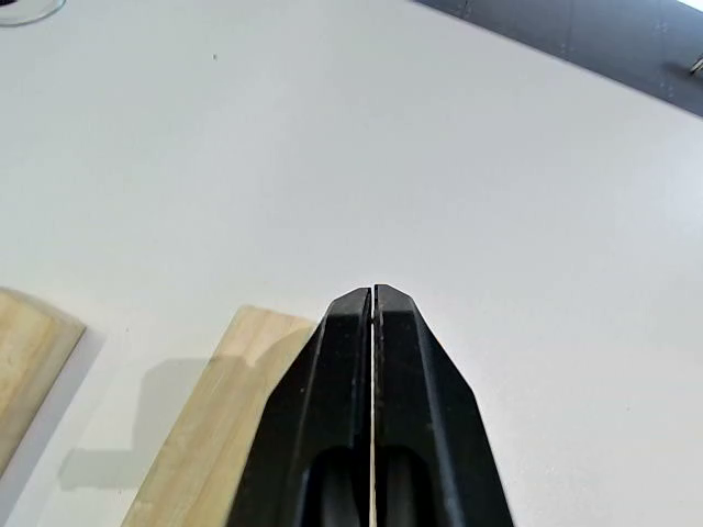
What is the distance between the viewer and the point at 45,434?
141 mm

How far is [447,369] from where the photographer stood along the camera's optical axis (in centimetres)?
6.6

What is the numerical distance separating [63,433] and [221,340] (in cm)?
7.5

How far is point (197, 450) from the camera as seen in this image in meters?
0.131

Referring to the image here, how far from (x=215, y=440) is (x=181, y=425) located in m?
0.015

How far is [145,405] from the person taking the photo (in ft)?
0.494

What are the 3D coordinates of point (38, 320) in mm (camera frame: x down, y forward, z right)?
(17, 140, -137)

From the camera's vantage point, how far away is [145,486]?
0.406 feet

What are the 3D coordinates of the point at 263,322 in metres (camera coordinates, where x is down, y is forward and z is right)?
(0.021, 0.158, -0.048)

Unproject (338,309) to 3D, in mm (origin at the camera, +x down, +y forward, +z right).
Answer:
(7, 81, -6)

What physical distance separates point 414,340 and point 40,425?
175 millimetres

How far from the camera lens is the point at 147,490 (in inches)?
4.86

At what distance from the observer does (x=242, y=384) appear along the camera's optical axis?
0.144 meters

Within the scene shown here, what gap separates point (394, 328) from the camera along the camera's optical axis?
7.1cm

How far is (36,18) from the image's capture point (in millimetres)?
223
